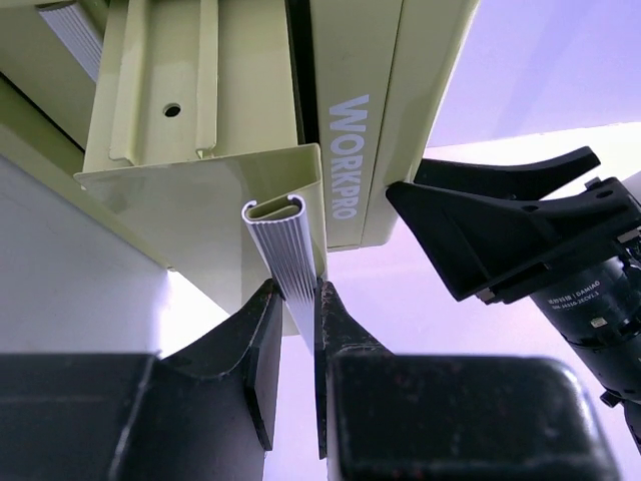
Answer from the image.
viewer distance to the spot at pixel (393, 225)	315 mm
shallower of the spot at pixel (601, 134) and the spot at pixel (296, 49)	the spot at pixel (296, 49)
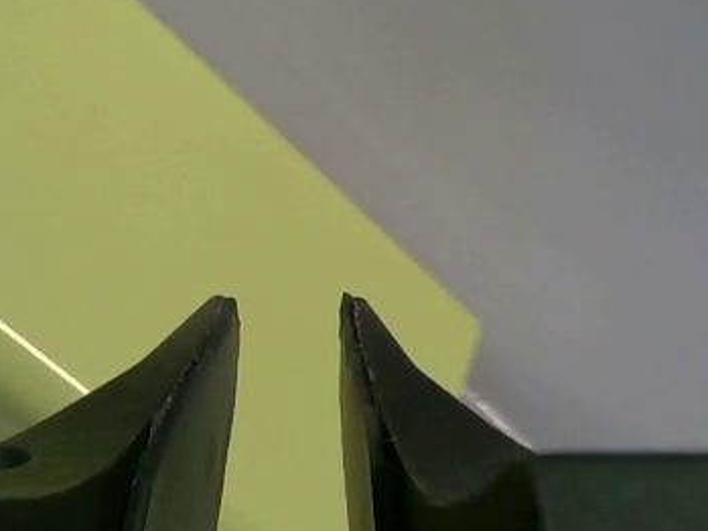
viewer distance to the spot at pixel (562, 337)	574 mm
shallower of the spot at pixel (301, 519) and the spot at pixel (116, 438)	the spot at pixel (116, 438)
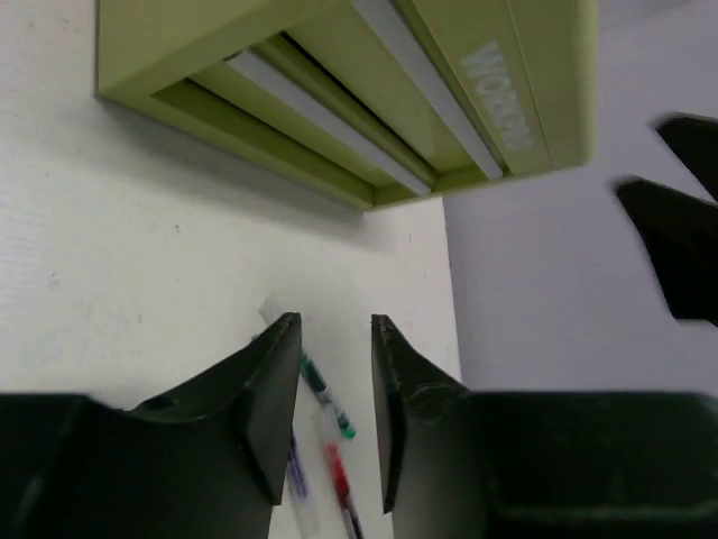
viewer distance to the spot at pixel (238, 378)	89 mm
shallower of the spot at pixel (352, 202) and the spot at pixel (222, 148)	the spot at pixel (222, 148)
